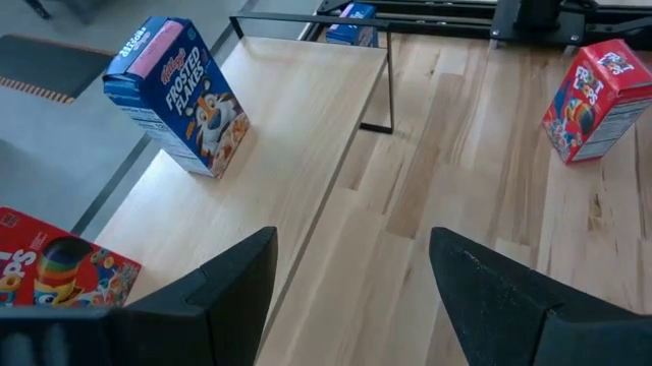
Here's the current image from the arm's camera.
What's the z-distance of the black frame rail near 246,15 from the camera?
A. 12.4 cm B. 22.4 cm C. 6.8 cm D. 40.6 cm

D.

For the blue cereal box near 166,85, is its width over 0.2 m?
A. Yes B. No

B.

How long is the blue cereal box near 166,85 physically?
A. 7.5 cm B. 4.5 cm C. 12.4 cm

C.

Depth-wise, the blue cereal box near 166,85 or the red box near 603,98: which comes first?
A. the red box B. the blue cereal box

B.

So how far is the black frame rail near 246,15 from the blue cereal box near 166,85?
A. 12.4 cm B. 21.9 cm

B.

